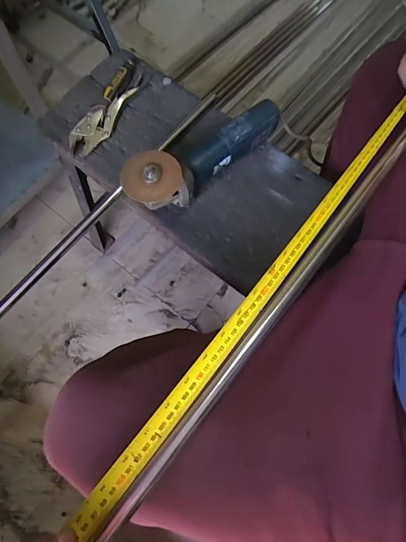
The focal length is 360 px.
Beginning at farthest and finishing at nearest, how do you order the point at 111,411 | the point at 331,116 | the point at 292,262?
the point at 331,116, the point at 292,262, the point at 111,411

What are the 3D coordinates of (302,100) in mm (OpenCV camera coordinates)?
(310, -529, 1120)

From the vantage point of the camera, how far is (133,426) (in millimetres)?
306

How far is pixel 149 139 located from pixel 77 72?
75.0 cm

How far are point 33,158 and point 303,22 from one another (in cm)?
99.5

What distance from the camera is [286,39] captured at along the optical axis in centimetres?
120.0

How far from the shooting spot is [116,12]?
49.96 inches

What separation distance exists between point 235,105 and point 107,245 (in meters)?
0.618

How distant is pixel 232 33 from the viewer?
1.275m

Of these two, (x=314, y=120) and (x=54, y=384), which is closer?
(x=54, y=384)

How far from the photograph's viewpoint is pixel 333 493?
29.3 centimetres

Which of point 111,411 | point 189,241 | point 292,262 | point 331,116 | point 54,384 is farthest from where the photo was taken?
point 331,116

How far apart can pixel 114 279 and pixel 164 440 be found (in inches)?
28.45

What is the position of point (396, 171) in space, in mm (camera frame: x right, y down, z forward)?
(225, -116, 420)

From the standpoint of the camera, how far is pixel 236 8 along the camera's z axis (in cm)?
125.7

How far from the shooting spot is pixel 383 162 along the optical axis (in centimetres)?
41.7

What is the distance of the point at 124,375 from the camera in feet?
1.063

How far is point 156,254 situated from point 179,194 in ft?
1.527

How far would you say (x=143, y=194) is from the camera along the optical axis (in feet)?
1.716

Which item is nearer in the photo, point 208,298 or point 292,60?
point 208,298

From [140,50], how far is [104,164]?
0.831m

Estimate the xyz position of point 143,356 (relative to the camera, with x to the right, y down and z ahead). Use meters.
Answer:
(-0.060, 0.087, 0.367)
